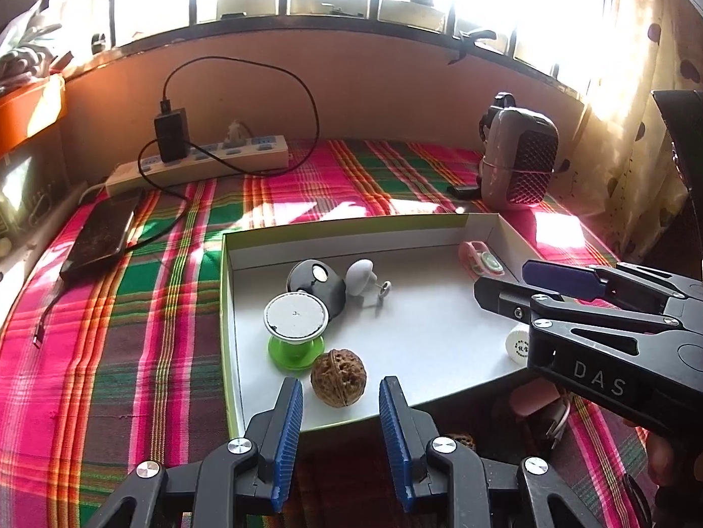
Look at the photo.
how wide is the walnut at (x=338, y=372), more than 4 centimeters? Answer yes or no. No
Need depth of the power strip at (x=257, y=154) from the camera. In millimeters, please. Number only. 345
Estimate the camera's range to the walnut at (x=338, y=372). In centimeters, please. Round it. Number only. 15
